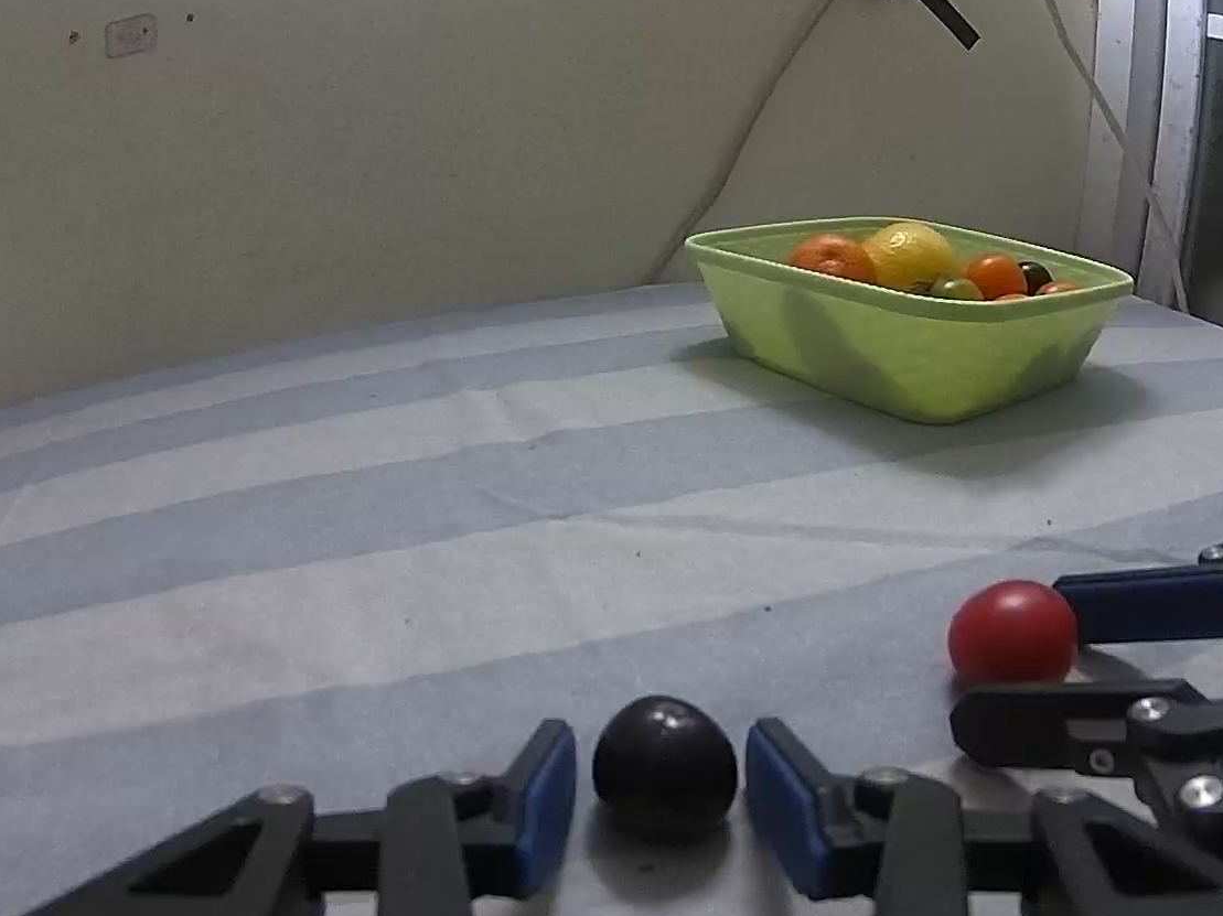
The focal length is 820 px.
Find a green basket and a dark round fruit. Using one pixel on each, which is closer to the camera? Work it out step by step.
Green basket: at (918, 344), depth ~ 27.8 cm
Dark round fruit: at (666, 765), depth ~ 14.1 cm
Depths: 14.1 < 27.8
Closer: dark round fruit
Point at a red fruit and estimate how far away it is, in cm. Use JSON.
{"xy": [1014, 631], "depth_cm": 16.8}
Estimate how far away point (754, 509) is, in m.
0.251
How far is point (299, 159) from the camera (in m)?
0.415
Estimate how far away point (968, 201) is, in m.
0.598
